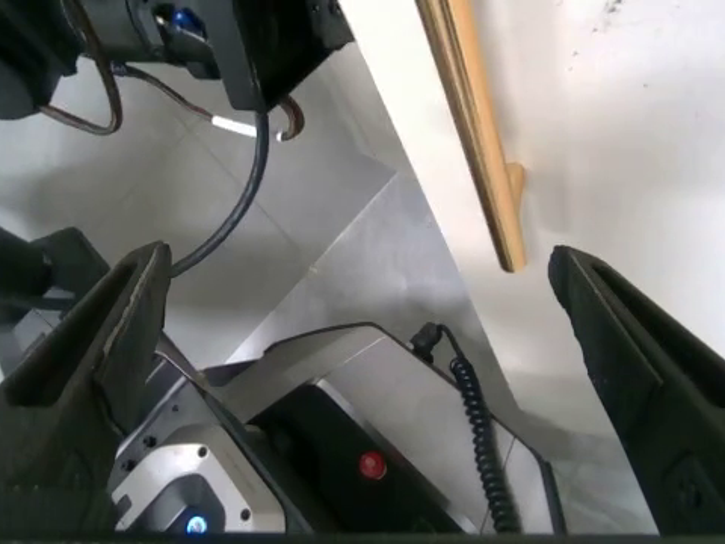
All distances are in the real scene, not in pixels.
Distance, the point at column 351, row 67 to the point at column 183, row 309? ~46.2 cm
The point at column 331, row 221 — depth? ~90.3 cm
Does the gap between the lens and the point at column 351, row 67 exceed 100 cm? No
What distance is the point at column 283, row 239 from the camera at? ~85.2 cm
